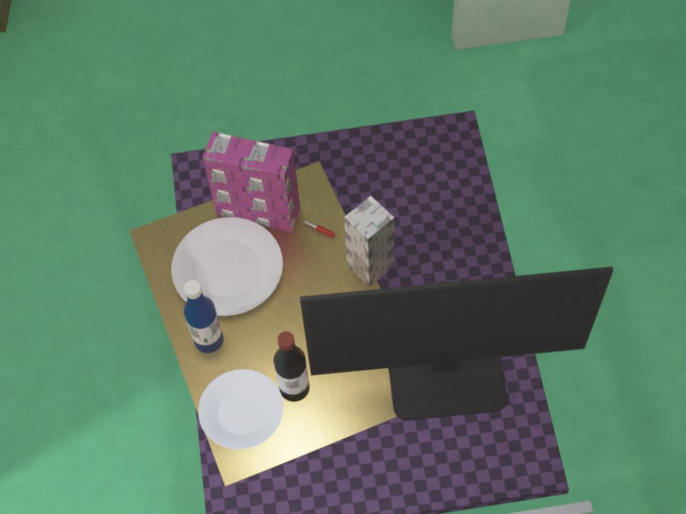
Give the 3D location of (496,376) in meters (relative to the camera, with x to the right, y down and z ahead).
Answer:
(0.299, 0.233, 2.294)

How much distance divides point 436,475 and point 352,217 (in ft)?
1.677

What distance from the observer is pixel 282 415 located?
2258 millimetres

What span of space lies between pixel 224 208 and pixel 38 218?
3.261 feet

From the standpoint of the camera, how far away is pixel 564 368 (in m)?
3.002

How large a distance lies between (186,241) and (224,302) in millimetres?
164

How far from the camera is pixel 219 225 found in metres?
2.472

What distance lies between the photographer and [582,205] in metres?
3.228

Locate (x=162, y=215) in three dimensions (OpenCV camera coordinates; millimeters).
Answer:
(-497, -115, 3254)

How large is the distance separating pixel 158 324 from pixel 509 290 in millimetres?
1352

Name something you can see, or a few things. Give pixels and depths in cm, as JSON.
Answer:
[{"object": "bottle", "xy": [291, 369], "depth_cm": 216.2}, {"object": "box", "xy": [252, 180], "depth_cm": 232.7}]

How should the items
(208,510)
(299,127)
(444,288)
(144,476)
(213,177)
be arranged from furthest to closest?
(299,127) > (144,476) > (213,177) > (208,510) > (444,288)

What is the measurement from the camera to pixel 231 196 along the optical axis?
7.897 ft

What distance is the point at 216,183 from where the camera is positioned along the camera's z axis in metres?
2.378

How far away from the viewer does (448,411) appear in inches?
89.10

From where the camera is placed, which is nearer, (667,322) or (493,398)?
(493,398)

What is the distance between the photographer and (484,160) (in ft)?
8.342

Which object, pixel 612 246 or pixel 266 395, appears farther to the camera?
pixel 612 246
